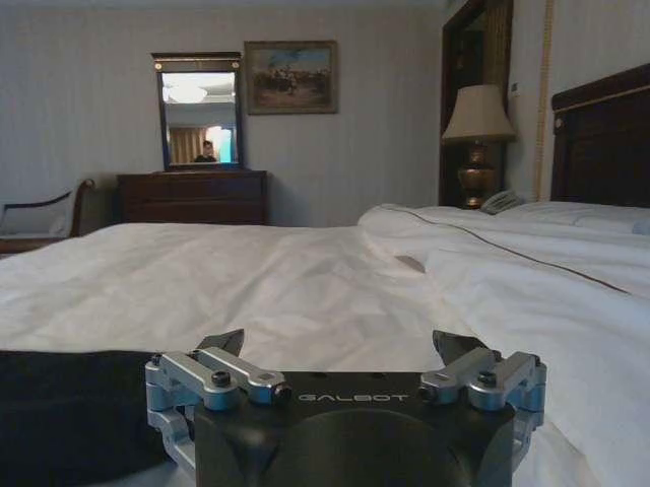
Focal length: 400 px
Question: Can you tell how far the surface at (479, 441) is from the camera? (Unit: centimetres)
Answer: approximately 10.4 cm

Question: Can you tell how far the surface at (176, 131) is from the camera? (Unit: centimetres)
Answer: approximately 346.7 cm

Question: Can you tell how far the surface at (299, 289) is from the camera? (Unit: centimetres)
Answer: approximately 67.8 cm

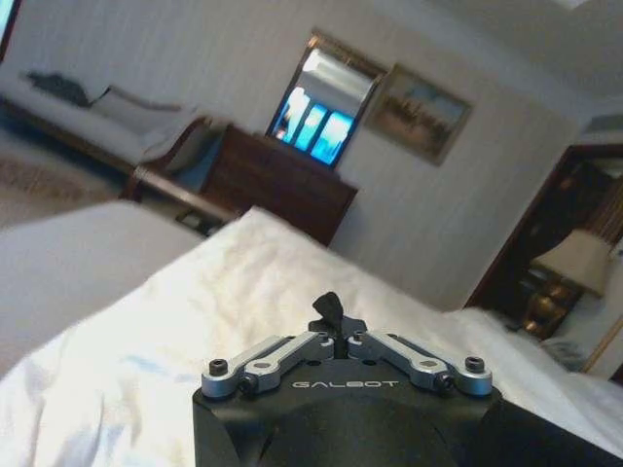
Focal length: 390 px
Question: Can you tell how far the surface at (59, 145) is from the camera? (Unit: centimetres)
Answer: approximately 319.8 cm

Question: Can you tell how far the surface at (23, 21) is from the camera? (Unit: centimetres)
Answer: approximately 328.8 cm

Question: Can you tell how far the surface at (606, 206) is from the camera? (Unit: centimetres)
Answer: approximately 265.8 cm

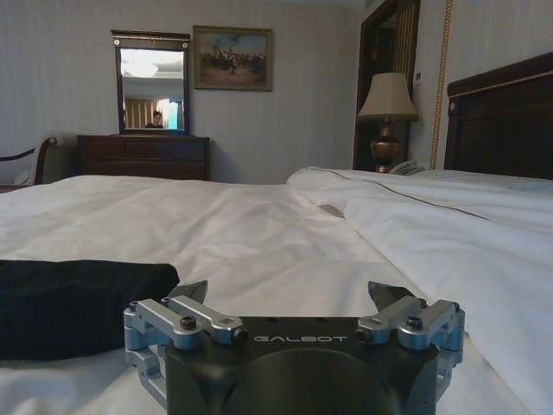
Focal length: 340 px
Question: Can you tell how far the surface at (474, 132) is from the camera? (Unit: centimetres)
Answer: approximately 181.1 cm

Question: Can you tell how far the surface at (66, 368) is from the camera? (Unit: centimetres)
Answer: approximately 26.8 cm

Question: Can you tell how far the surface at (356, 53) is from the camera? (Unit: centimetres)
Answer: approximately 361.6 cm

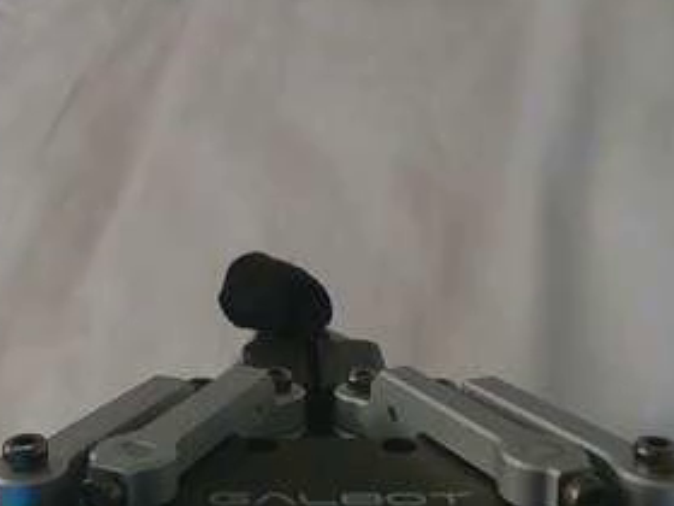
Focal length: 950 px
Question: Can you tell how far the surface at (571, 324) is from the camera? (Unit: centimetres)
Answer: approximately 32.5 cm

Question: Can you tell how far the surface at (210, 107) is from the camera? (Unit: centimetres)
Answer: approximately 59.1 cm

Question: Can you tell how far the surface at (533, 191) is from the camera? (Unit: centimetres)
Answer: approximately 37.1 cm

